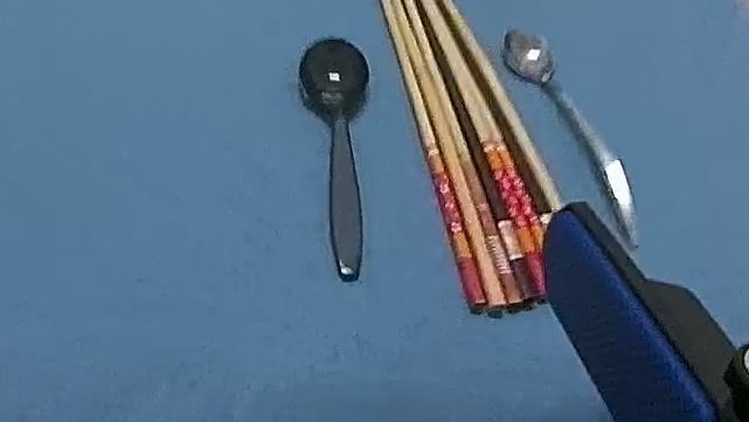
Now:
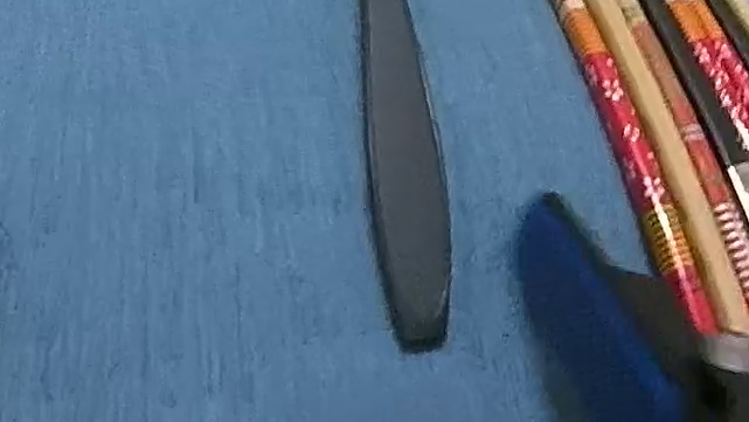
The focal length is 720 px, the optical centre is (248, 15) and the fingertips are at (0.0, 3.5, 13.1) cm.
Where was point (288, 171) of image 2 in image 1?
[284, 217]
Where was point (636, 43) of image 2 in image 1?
[461, 169]
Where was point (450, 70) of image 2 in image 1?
[371, 182]
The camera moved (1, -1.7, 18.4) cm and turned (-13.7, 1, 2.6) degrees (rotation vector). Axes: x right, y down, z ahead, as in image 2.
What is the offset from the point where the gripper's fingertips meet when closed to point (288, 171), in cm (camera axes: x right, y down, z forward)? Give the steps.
Match in image 1: (284, 217)
Lens distortion: small
Corrected for the turn = (284, 217) rotated by (13.7, -1, -2.6) degrees = (275, 38)
Shift in y = 38 - 171 = -133 px
Pixels from centre = 38 - 15 = 23 px
Depth = (focal length * move down - pixels from centre * move ahead) / shift = (720 * (-1.7) - 23 * 18.4) / (-133) = (-1224 - 423.2) / (-133) = -1647.2 / (-133) = 12.4 cm
Right of the camera = (x - centre x) * depth / focal length = (288 - 248) * 12.4 / 720 = 0.7 cm
Down from the camera = (y - centre y) * depth / focal length = (171 - 15) * 12.4 / 720 = 2.7 cm
Offset = (right, down, depth) - fingertips = (0.7, 2.7, 12.4) - (0.0, 3.5, 13.1) = (0.7, -0.8, -0.7) cm
Between the fingers? yes
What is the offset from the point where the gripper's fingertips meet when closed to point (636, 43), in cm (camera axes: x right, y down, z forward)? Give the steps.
Match in image 1: (461, 169)
Lens distortion: too large to triangulate
Depth by eye ~ 13.9 cm
Right of the camera ~ 8.4 cm
Down from the camera ~ 0.6 cm
Offset = (right, down, depth) - fingertips = (8.4, 0.6, 13.9) - (0.0, 3.5, 13.1) = (8.4, -2.9, 0.8) cm
Between the fingers? no
